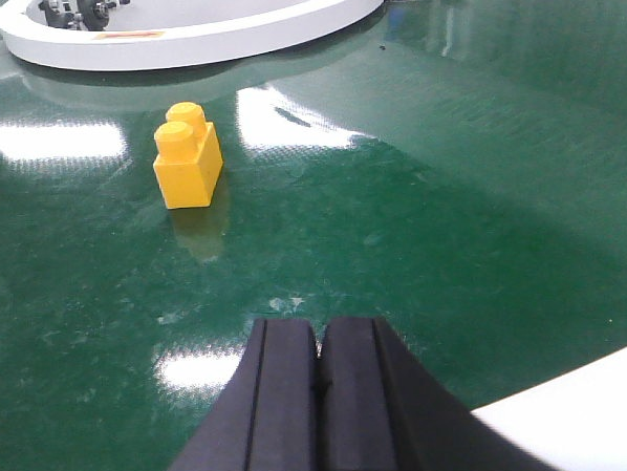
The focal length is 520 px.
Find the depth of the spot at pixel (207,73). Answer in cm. 54.9 cm
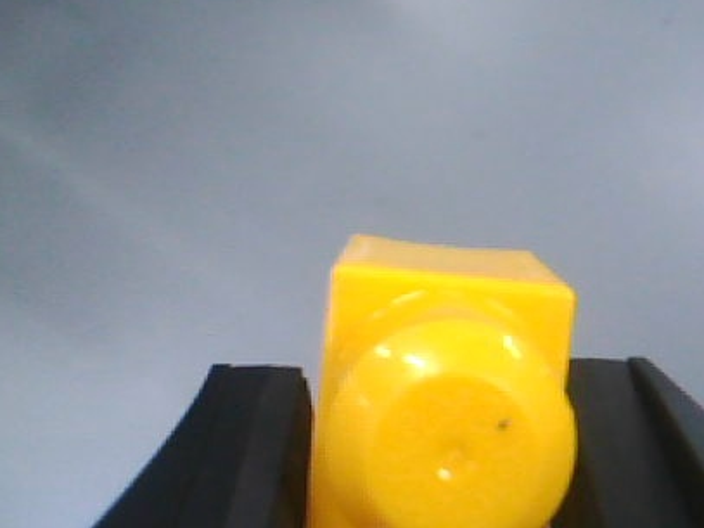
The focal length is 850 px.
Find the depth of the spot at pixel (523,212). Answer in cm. 127.1 cm
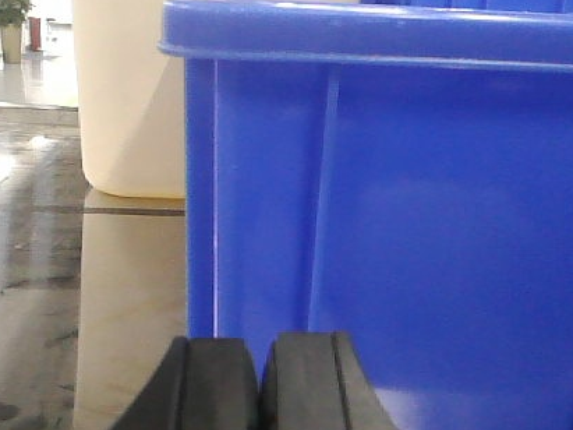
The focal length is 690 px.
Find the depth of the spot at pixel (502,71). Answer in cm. 18.8 cm
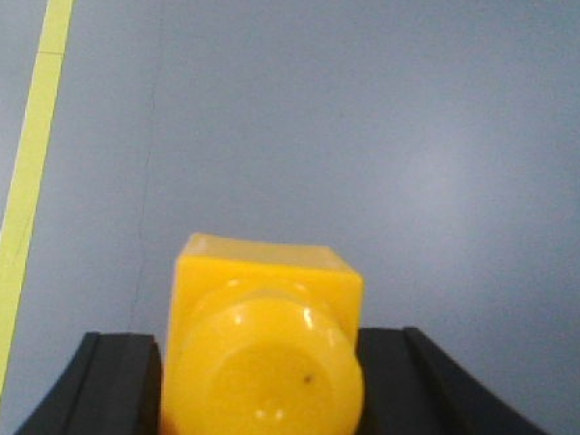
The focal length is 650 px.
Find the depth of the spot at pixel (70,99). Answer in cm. 133.1 cm
